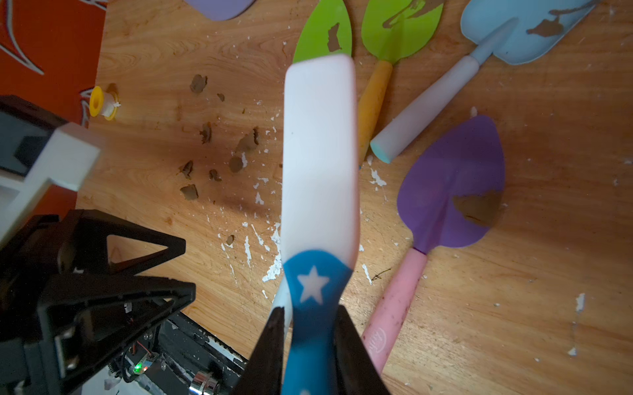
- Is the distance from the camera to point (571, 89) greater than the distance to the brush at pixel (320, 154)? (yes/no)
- yes
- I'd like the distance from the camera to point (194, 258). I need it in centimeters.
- ~33.3 centimeters
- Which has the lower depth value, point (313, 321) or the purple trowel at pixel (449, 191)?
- point (313, 321)
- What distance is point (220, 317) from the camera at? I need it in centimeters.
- ~30.4 centimeters
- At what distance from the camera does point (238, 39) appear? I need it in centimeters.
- ~31.7 centimeters
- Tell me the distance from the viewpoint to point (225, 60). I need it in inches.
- ~12.9 inches
